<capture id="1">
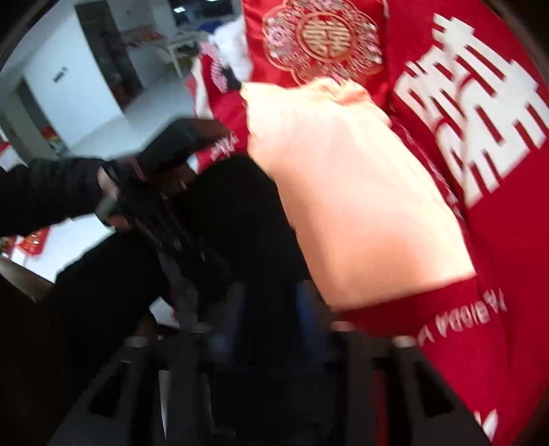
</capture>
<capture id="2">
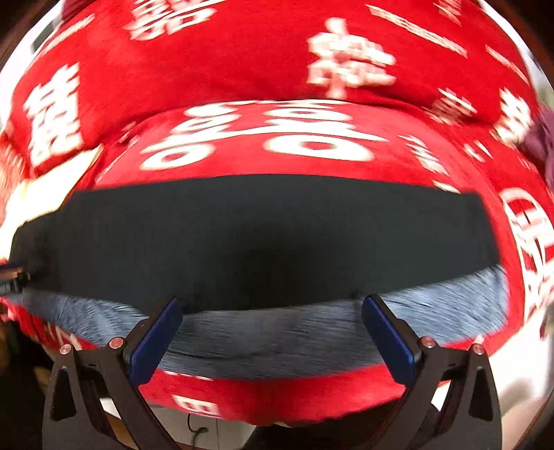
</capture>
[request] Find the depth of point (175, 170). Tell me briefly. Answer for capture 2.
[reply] The depth is 24.8 cm.
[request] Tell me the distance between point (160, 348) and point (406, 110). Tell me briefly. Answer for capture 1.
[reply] Roughly 57.0 cm in a straight line.
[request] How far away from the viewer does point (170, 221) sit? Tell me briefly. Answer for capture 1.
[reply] It's roughly 19.8 cm from the lens.
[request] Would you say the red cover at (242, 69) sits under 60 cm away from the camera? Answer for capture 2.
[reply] yes
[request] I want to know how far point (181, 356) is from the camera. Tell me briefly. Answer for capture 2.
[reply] Close to 13.2 cm.
